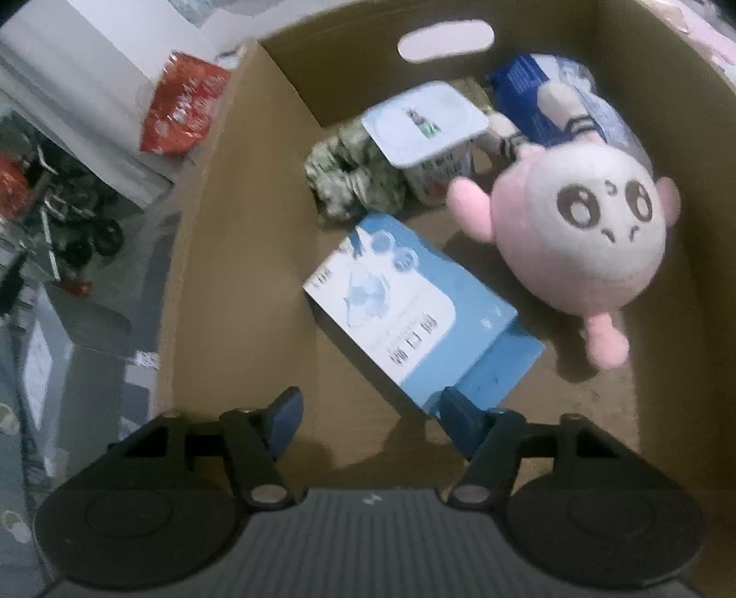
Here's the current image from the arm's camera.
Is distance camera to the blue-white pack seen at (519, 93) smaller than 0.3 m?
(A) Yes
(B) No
A
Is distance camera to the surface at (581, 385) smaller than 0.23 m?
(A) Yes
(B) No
A
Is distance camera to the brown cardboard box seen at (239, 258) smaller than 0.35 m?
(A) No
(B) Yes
B
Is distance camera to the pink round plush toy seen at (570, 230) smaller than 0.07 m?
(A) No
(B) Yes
A
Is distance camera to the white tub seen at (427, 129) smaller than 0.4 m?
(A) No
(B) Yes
B
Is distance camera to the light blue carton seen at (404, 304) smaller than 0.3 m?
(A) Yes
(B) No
A
